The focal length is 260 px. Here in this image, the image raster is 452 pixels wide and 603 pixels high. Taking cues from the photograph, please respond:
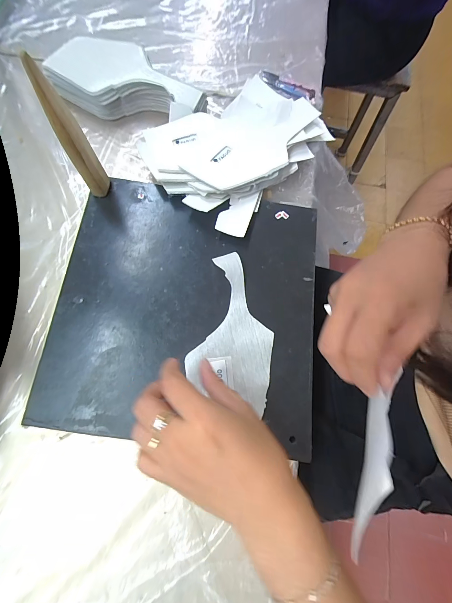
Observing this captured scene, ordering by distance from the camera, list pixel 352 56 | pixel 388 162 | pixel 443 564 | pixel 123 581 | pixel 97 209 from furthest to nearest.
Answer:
pixel 388 162 > pixel 443 564 > pixel 352 56 > pixel 97 209 > pixel 123 581

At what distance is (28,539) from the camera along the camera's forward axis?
0.259m

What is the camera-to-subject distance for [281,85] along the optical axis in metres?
0.429

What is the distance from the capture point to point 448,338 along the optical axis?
21.6cm

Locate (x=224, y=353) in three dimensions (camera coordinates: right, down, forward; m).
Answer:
(-0.002, 0.058, 0.292)

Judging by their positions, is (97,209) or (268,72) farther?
(268,72)

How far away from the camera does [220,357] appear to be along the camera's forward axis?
289mm

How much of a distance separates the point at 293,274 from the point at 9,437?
1.203 ft

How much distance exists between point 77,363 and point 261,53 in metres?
0.549

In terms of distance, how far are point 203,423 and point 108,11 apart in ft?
2.218

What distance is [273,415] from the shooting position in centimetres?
28.4

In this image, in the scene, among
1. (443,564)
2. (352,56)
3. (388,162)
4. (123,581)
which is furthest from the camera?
(388,162)

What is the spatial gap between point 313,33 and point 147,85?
333mm

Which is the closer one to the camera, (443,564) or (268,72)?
(268,72)

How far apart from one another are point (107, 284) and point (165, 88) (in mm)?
291

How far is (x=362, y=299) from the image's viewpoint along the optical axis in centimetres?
17.4

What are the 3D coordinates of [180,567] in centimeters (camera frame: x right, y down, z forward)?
(-4.5, 25.9, 25.6)

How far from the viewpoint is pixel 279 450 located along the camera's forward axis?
18.9cm

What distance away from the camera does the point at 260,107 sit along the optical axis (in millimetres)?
387

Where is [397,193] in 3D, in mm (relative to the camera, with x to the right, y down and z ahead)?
(826, -519, 1272)

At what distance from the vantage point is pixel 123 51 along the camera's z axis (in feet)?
1.214

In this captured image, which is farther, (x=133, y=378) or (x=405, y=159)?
(x=405, y=159)

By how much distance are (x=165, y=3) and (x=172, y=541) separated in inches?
31.33
